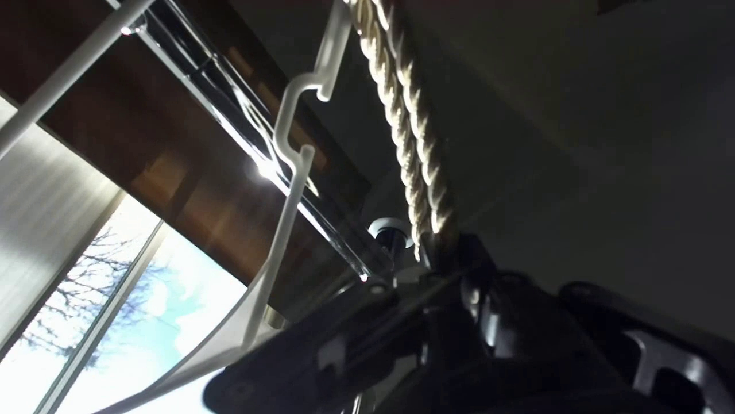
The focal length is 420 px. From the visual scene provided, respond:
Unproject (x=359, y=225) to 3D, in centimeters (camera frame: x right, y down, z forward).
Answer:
(-0.7, 1.0, 26.1)

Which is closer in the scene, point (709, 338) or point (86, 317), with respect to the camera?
point (709, 338)

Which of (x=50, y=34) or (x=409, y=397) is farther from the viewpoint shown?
(x=50, y=34)

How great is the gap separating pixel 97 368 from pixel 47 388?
93 millimetres

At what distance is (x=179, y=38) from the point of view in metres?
0.181

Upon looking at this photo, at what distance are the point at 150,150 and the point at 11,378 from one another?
17.52 inches

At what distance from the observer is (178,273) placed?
40.19 inches

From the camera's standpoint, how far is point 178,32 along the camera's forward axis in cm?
18.0

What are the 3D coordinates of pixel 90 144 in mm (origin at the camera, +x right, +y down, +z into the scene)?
(-470, -108, 705)

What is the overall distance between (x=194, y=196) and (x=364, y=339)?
2.585 feet

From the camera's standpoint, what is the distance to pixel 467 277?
0.444 ft

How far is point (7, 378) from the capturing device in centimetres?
70.3

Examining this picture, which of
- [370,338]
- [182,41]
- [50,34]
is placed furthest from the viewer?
[50,34]

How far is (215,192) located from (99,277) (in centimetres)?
29.3

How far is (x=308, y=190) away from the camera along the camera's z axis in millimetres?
234

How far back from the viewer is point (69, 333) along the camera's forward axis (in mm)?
798

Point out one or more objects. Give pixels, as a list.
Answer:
- pale twisted rope (424, 132)
- white coat hanger (290, 213)

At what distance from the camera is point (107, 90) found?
722 millimetres
